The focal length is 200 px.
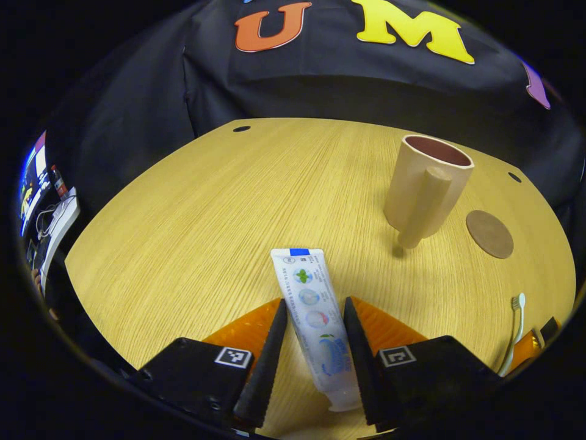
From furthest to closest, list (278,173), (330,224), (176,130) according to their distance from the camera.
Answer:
(176,130) > (278,173) > (330,224)

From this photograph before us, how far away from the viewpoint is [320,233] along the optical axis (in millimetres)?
199

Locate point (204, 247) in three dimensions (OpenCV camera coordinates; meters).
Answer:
(-0.100, 0.033, 0.200)

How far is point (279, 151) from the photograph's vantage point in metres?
0.348

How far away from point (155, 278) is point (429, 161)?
0.301 meters

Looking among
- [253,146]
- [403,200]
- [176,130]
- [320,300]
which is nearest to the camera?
[320,300]

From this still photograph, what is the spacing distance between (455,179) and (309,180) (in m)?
0.189

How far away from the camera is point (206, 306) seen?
15.0cm

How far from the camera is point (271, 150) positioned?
356mm

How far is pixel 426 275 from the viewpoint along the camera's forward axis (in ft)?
0.482

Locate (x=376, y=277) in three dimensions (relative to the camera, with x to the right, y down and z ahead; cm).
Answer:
(7.3, 5.8, 15.6)

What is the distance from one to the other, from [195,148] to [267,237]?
1.312ft

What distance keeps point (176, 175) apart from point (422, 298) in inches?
17.40

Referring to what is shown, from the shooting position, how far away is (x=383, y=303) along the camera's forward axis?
136mm

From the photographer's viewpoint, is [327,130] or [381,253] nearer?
[381,253]

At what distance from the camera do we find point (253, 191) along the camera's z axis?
26.3 cm

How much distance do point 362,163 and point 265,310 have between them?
0.284 m

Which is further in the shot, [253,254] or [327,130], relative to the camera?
[327,130]

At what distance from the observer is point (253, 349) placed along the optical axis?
0.252 feet

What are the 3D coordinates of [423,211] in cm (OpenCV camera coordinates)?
(9.6, -0.8, 12.0)

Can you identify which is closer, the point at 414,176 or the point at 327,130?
the point at 414,176

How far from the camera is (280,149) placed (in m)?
0.356

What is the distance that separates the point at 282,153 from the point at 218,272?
26.2 centimetres
